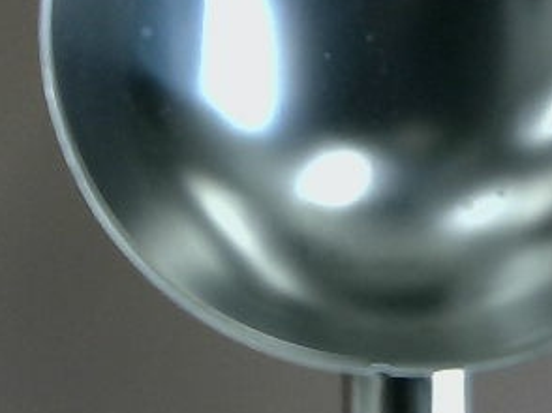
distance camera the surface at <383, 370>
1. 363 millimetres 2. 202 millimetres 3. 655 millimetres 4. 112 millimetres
4

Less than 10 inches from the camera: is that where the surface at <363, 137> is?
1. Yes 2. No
1

